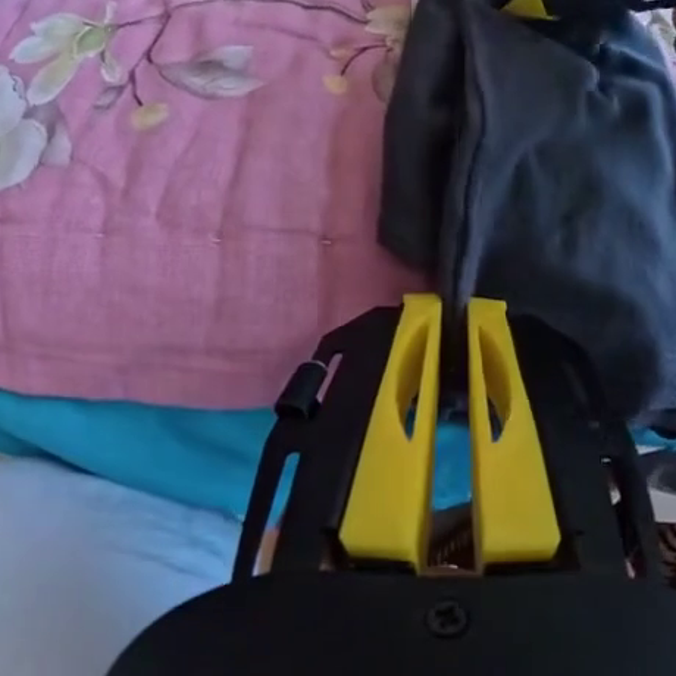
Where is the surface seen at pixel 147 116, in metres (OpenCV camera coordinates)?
(-0.103, -0.105, 0.185)

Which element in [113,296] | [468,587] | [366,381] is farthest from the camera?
[113,296]

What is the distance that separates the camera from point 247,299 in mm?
180

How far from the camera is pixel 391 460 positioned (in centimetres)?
7.6

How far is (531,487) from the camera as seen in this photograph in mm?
65

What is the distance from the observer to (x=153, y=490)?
0.197 m

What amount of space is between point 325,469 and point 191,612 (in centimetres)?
3.5

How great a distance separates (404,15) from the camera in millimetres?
220

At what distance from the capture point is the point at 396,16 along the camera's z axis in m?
0.219

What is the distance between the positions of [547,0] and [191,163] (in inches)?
8.42

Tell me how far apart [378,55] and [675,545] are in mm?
458

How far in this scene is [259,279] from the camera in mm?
181

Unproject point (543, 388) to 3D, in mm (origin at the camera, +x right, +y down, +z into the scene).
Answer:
(43, 12, 81)

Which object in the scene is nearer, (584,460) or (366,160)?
(584,460)

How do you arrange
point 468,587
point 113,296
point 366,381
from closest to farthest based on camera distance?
point 468,587 < point 366,381 < point 113,296

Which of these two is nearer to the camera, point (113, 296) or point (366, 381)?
point (366, 381)

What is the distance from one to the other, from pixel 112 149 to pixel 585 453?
0.225 meters

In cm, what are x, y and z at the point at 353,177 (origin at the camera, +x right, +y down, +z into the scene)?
(0.5, -7.7, 19.1)

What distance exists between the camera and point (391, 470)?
0.074 m

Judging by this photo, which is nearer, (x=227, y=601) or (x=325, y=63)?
(x=227, y=601)

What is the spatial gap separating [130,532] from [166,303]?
10.8cm

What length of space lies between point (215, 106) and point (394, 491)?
20.1 cm

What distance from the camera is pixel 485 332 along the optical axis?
100 mm
